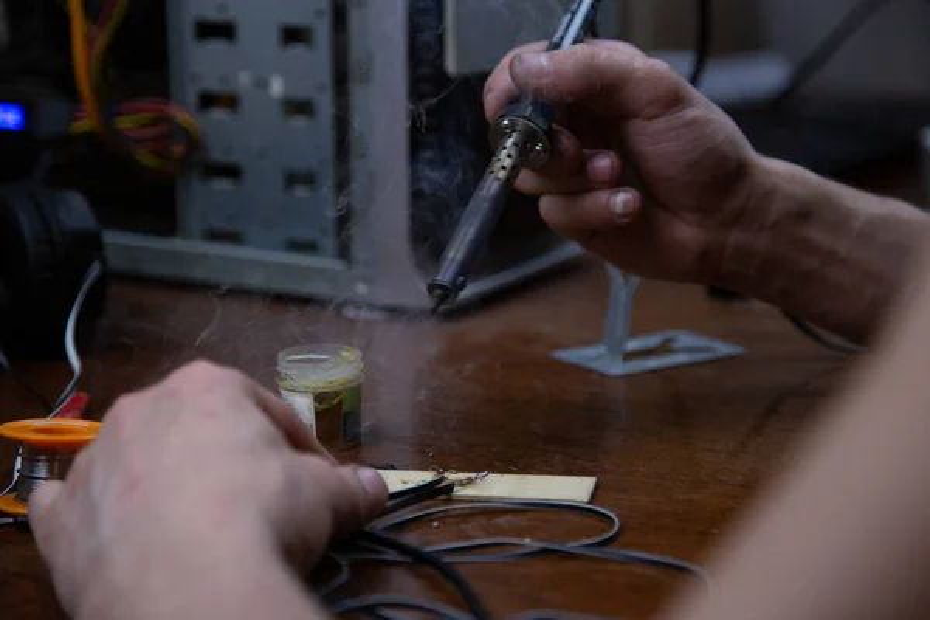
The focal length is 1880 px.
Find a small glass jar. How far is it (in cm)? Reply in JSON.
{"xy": [324, 391], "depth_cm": 82.8}
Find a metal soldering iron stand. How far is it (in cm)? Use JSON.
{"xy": [644, 344], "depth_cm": 100.6}
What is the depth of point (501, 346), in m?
1.003
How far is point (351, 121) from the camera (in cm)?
103.1
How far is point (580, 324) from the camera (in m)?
1.049
